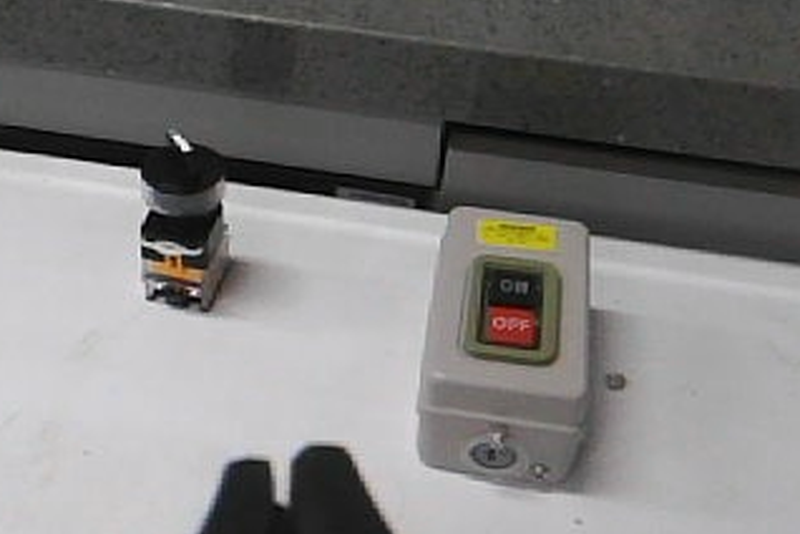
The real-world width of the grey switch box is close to 57 millimetres.
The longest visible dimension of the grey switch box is 107 millimetres.
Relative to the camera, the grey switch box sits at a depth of 429 millimetres.
